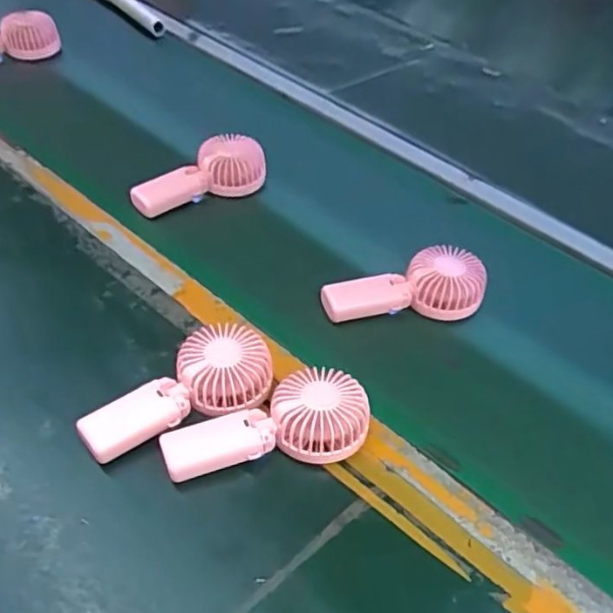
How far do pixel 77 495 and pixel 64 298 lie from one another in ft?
0.79

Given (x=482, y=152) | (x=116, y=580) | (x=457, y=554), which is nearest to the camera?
(x=116, y=580)

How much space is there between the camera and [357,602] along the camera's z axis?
0.43 metres

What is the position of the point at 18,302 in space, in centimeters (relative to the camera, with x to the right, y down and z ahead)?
(-29.9, -0.1, 62.7)

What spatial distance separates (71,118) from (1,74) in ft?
0.47

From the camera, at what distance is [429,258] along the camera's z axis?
0.70m

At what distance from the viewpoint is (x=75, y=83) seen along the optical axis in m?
1.04

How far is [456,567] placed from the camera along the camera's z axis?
46.1 cm

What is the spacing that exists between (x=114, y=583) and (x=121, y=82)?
0.86 meters

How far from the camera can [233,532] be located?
46.3cm

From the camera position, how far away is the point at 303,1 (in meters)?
1.37

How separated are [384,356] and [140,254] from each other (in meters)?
0.30

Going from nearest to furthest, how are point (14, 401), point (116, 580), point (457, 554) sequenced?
point (116, 580)
point (457, 554)
point (14, 401)

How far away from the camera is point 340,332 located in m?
0.70

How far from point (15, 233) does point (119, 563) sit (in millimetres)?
425

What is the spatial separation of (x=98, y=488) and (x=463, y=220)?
0.58m

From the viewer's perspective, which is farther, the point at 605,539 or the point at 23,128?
the point at 23,128

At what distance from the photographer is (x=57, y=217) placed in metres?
0.74

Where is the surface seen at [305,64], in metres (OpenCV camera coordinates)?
(-0.006, -0.399, 1.148)

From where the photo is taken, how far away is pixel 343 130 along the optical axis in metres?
0.97

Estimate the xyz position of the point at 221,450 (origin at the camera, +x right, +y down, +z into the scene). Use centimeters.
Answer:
(-7.2, 12.1, 48.9)

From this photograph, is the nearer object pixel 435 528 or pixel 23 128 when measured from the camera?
pixel 435 528
